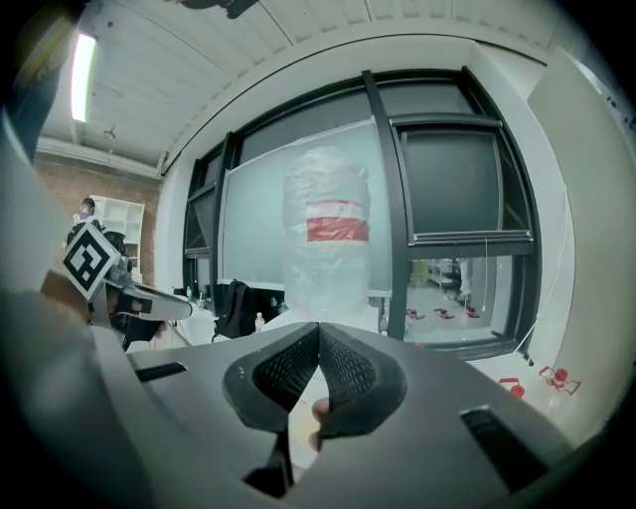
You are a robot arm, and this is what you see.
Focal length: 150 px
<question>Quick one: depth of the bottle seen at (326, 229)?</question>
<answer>35.0 cm</answer>
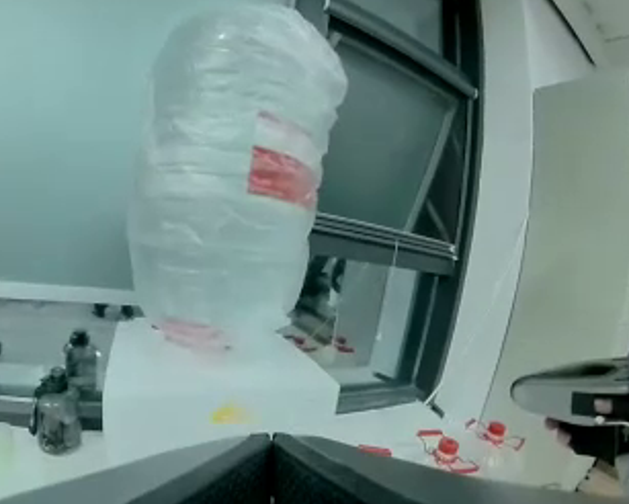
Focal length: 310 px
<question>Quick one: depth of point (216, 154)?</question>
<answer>32.2 cm</answer>
